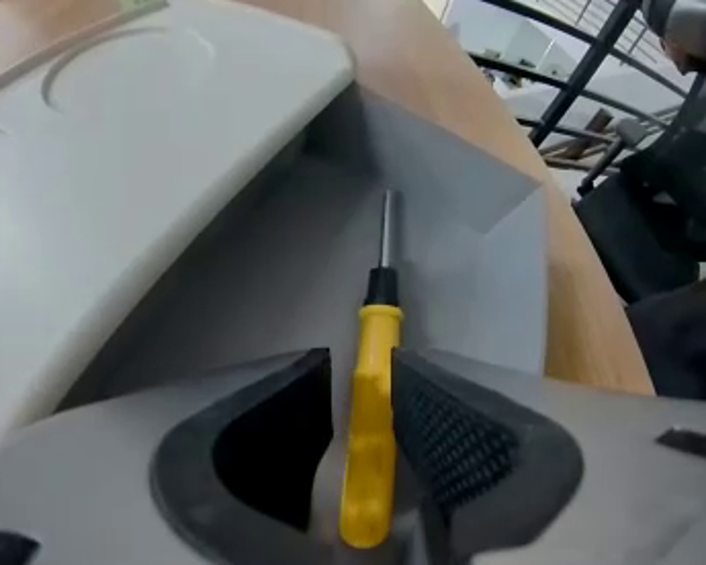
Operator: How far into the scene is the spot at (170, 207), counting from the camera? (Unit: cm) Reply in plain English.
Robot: The depth of the spot at (170, 207) is 8.2 cm.
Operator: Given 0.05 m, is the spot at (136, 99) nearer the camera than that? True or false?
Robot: False.
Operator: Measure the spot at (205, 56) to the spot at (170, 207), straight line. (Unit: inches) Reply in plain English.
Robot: The real-world distance between the spot at (205, 56) and the spot at (170, 207) is approximately 3.5 in.
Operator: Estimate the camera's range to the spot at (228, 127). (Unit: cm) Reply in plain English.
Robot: Seen from the camera, the spot at (228, 127) lies at a depth of 9.8 cm.
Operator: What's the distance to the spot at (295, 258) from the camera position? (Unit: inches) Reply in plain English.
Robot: From the viewpoint of this photo, the spot at (295, 258) is 6.2 in away.
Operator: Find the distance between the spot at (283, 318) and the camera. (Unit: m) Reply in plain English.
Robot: The camera is separated from the spot at (283, 318) by 0.145 m.
